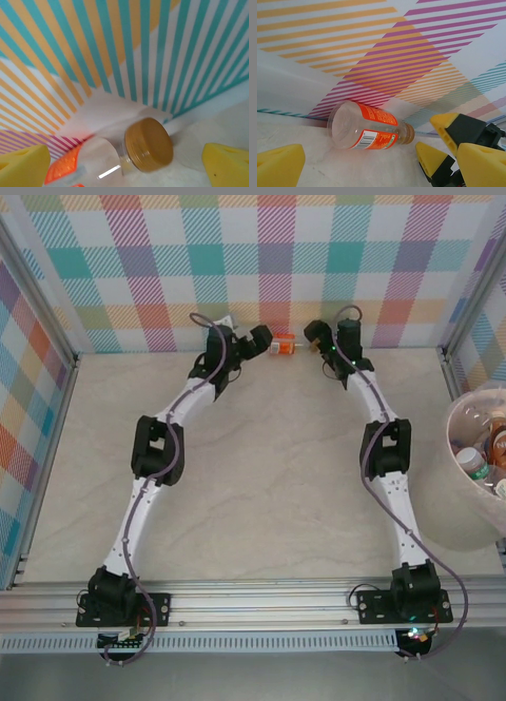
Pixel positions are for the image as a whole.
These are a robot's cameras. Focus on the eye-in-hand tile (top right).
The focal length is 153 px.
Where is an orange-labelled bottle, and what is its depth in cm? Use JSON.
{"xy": [368, 126], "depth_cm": 17.8}
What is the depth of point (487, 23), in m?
0.145
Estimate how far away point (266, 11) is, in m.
0.096
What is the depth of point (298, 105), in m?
0.184
